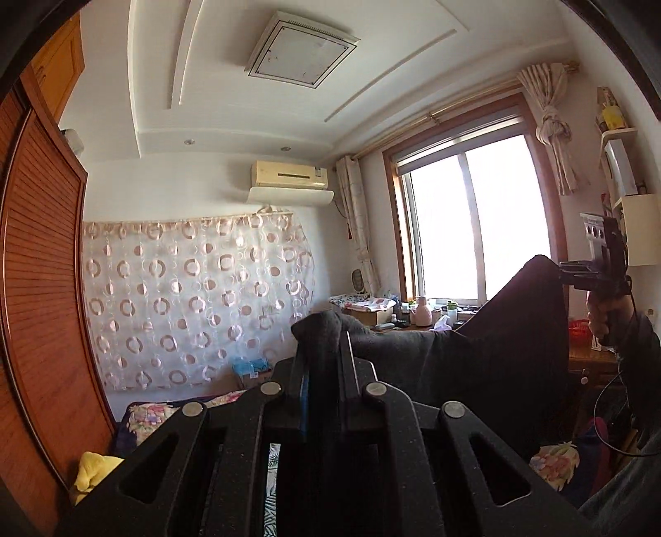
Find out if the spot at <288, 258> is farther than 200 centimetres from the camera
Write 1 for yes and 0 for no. 1
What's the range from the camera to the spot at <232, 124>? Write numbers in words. one hundred seventy-one centimetres
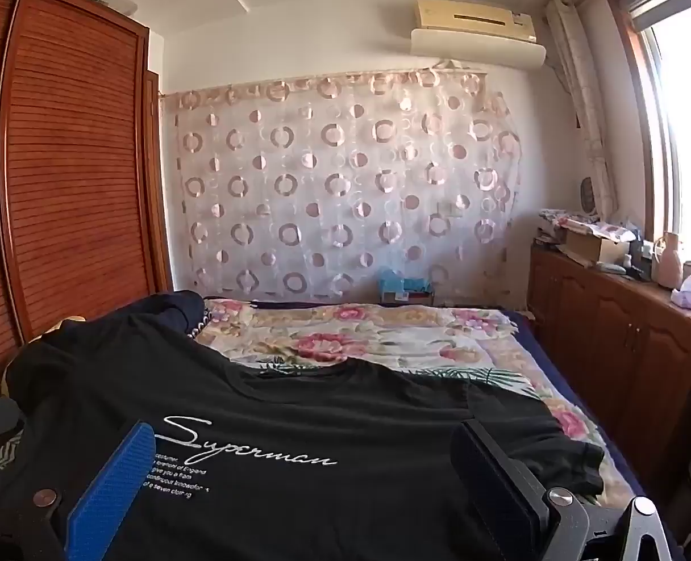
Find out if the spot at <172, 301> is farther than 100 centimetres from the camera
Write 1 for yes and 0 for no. 0
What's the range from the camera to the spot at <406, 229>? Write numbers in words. two hundred twelve centimetres
